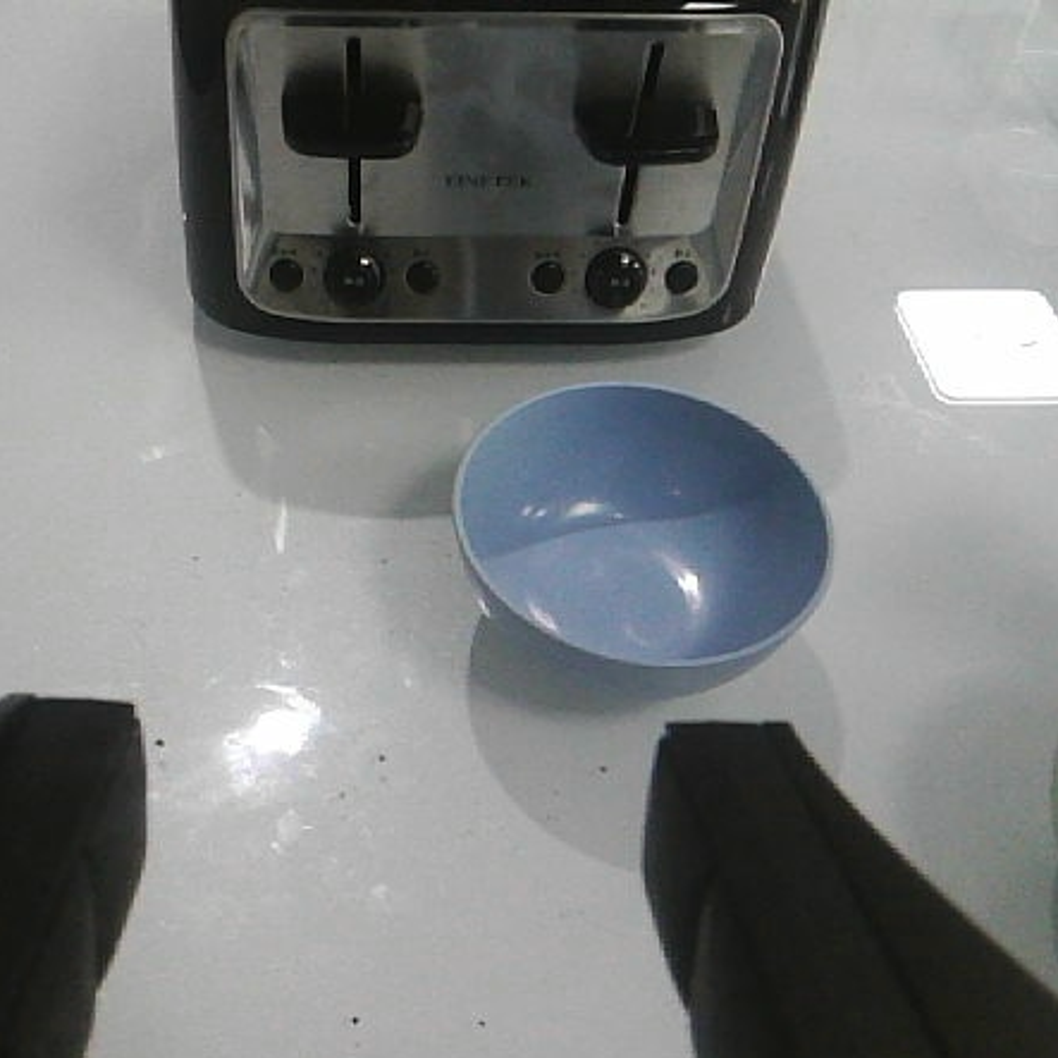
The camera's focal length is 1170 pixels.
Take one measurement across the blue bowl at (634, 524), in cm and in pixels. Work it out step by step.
True size ≈ 13.2 cm
Edges: (462, 467), (823, 587)
Apparent size = √((823 − 462)² + (587 − 467)²) = 380 px
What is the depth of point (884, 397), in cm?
54.2
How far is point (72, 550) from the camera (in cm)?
46.6
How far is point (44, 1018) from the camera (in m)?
0.083
